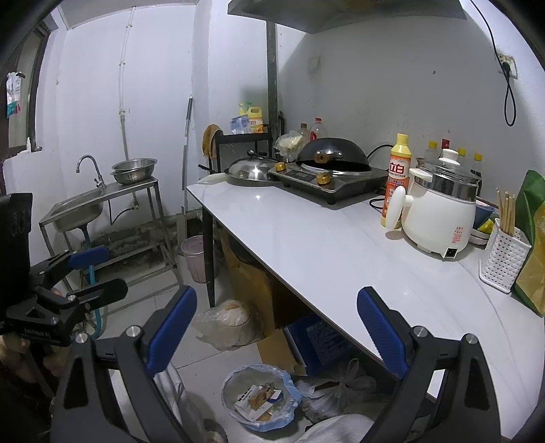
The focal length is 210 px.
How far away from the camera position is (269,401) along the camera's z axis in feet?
1.831

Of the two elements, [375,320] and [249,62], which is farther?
[249,62]

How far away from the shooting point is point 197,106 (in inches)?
50.44

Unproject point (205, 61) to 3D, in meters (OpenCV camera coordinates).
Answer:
(-0.467, -1.095, 0.997)

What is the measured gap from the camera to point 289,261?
37.4 cm

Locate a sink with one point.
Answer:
(78, 211)

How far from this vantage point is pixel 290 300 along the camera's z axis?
0.824 meters

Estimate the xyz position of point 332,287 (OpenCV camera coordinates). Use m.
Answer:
(0.088, 0.093, 0.308)

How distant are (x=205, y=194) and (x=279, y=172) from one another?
286 millimetres

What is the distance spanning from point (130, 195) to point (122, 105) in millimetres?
723

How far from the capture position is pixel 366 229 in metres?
0.478

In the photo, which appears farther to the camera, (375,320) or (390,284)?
(390,284)

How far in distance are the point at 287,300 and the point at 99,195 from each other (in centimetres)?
107.1

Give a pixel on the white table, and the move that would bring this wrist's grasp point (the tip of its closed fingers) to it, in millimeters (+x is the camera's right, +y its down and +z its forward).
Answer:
(307, 245), offset (62, 1, 291)

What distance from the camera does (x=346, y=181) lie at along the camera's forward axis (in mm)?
571

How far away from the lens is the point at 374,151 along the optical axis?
0.816 meters

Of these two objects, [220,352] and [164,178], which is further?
[164,178]

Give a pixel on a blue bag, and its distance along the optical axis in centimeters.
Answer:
(261, 402), 54.7 centimeters

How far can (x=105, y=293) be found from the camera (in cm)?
10.7

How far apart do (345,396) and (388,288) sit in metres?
0.448
